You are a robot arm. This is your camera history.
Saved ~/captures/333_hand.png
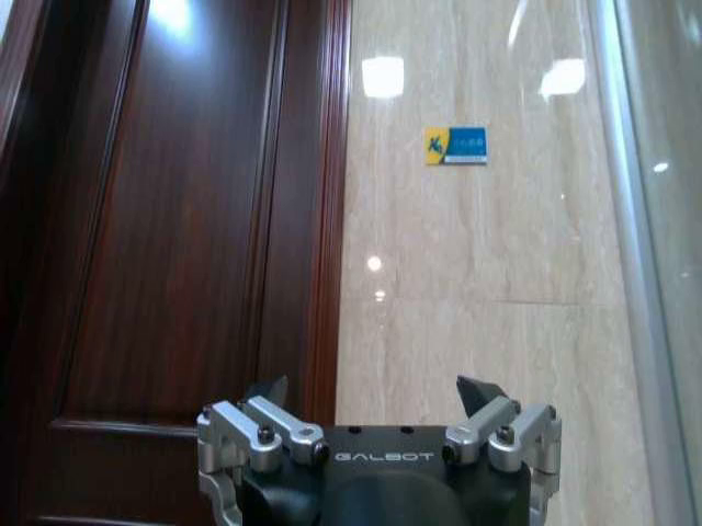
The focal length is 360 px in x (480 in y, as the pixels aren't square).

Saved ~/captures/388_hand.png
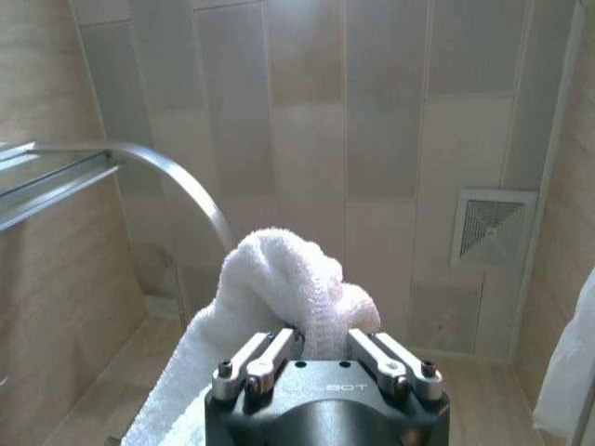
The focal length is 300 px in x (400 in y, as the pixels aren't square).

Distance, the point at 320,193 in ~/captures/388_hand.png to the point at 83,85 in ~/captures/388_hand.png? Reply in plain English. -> Taking depth into account, the point at 320,193 in ~/captures/388_hand.png and the point at 83,85 in ~/captures/388_hand.png are 125.6 cm apart.
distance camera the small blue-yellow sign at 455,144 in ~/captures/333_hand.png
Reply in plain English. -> The small blue-yellow sign at 455,144 in ~/captures/333_hand.png sits 75.0 cm from the camera.
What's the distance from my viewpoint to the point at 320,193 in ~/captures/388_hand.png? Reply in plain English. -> The distance from the camera to the point at 320,193 in ~/captures/388_hand.png is 139.3 cm.
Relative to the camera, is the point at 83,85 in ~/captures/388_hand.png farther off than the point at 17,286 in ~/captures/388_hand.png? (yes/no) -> Yes
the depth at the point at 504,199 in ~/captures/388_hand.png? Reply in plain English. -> The range from the camera to the point at 504,199 in ~/captures/388_hand.png is 120.1 cm.
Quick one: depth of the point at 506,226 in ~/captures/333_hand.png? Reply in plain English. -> In camera coordinates, the point at 506,226 in ~/captures/333_hand.png has a depth of 70.2 cm.
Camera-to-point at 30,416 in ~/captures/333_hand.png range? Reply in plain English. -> The range from the camera to the point at 30,416 in ~/captures/333_hand.png is 80.4 cm.
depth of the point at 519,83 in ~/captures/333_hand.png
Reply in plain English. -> Relative to the camera, the point at 519,83 in ~/captures/333_hand.png sits at a depth of 76.9 cm.
